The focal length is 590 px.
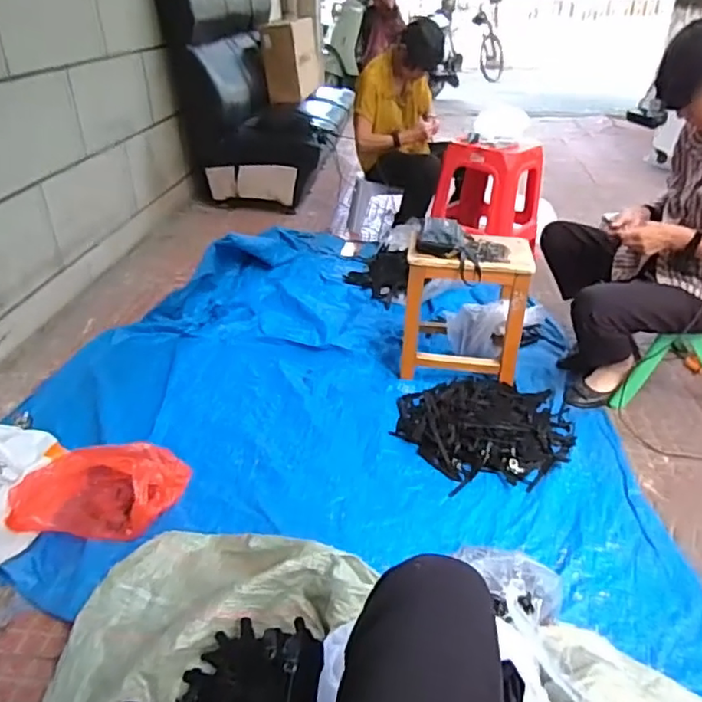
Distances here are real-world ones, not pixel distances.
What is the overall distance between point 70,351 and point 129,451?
666mm

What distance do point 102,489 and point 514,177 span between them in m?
1.68

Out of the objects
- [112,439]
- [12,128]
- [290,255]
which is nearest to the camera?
[112,439]

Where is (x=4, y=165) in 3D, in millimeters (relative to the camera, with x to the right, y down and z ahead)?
(-946, -506, 1619)

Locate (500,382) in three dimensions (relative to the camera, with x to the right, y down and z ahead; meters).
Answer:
(0.410, 0.087, 1.620)

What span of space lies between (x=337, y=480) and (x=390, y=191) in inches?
60.57

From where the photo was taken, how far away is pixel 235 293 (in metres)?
2.00

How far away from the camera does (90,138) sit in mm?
1992

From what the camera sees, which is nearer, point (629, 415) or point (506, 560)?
point (506, 560)

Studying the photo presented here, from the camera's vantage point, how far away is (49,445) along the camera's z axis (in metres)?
1.29

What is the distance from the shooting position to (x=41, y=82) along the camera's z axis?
174.2cm

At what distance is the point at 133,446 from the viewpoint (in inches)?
48.12

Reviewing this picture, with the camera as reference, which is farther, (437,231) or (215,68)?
(215,68)

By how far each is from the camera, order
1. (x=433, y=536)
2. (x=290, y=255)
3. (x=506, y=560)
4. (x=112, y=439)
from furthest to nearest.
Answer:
(x=290, y=255) > (x=112, y=439) > (x=433, y=536) > (x=506, y=560)

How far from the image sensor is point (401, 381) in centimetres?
165.1

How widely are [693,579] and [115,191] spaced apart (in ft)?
6.83

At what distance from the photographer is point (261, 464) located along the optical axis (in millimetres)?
1370

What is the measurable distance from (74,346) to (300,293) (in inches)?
29.01

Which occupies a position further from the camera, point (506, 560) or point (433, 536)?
point (433, 536)

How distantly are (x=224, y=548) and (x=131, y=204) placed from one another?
1584mm

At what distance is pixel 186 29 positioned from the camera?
234.9 cm

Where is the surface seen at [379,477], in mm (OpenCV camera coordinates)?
(65, 287, 1346)

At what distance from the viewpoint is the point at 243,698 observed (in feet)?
2.68
